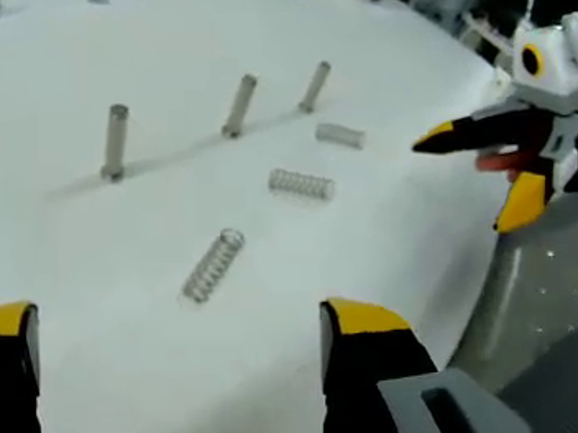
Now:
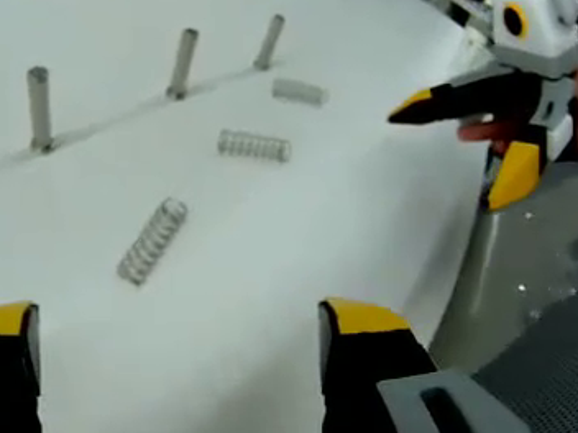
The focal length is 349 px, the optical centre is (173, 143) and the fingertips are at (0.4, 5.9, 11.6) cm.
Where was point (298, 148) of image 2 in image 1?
[340, 187]
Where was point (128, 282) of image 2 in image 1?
[191, 301]
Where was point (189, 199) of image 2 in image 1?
[245, 229]
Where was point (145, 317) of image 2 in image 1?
[201, 335]
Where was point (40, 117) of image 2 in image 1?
[114, 148]
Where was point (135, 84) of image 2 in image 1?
[195, 120]
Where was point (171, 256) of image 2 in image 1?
[229, 279]
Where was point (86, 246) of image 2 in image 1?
[153, 269]
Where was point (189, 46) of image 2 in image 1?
[247, 93]
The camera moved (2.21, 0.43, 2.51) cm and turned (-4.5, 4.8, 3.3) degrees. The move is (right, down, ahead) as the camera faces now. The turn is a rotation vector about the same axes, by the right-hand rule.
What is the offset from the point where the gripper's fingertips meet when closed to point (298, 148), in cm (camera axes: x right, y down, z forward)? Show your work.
Same point in image 1: (340, 187)
Lens distortion: too large to triangulate
Depth by eye ≈ 26.5 cm
Right of the camera ≈ 9.9 cm
Down from the camera ≈ 0.4 cm
Offset = (right, down, depth) - fingertips = (9.9, 0.4, 26.5) - (0.4, 5.9, 11.6) = (9.5, -5.5, 14.9) cm
Between the fingers? no
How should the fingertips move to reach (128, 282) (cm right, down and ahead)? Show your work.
Same point in image 1: (191, 301)
Lens distortion: too large to triangulate
Depth by eye ≈ 16.7 cm
Right of the camera ≈ -2.3 cm
Down from the camera ≈ 7.1 cm
Offset = (right, down, depth) - fingertips = (-2.3, 7.1, 16.7) - (0.4, 5.9, 11.6) = (-2.7, 1.2, 5.1) cm
Between the fingers? no
